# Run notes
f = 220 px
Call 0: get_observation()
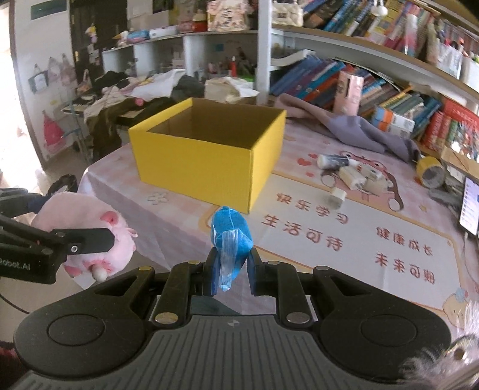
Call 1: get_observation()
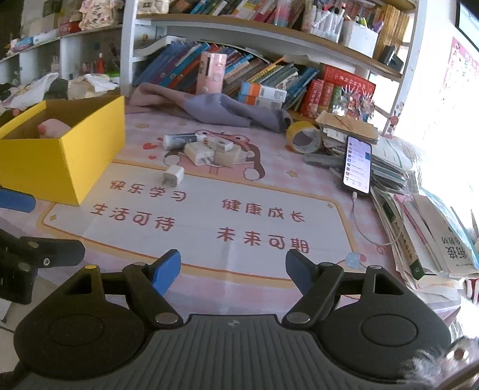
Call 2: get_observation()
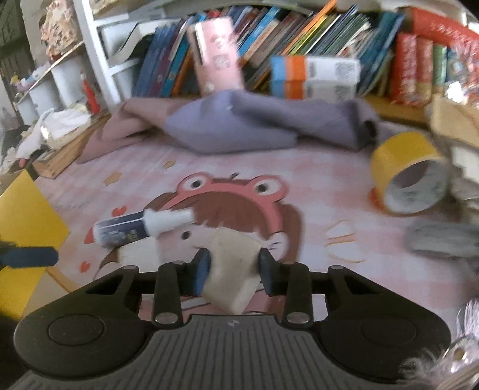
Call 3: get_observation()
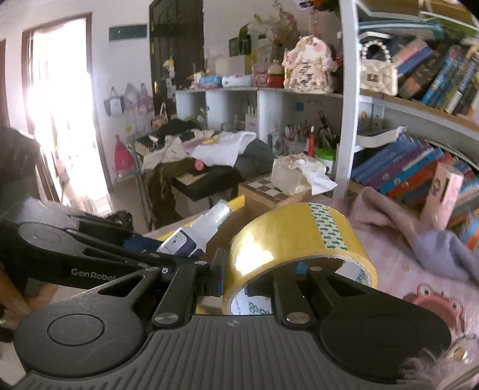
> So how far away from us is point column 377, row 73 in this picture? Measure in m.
0.403
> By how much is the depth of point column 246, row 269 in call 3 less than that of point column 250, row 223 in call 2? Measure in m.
0.136
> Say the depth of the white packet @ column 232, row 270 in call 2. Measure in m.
0.132
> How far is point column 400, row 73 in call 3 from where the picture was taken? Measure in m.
0.390
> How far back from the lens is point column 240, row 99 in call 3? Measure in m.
1.206
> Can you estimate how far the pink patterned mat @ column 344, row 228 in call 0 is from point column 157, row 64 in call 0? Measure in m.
1.355
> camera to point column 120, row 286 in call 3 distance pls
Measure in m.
0.070
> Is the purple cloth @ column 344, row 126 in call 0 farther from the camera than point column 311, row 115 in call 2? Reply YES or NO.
YES.
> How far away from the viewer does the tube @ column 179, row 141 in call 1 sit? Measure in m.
0.452
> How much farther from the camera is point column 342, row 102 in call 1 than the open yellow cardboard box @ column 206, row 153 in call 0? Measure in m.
0.306
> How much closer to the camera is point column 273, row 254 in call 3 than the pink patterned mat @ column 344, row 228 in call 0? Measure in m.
0.258
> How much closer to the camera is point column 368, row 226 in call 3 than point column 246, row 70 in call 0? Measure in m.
0.385
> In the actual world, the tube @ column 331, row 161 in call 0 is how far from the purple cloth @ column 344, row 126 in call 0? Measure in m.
0.197
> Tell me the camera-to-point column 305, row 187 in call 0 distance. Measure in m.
0.428
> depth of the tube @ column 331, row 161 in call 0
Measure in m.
0.458
